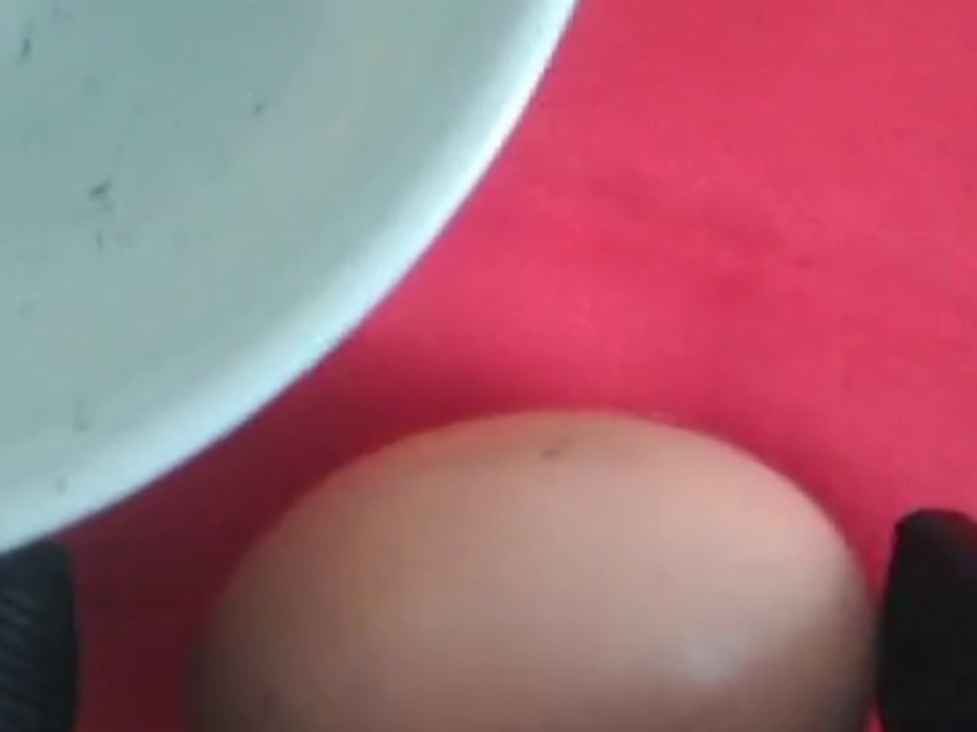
How close are the fingertips to the egg located at (x=534, y=676), distance-wise? A rough figure will do. Write numbers in words. two centimetres
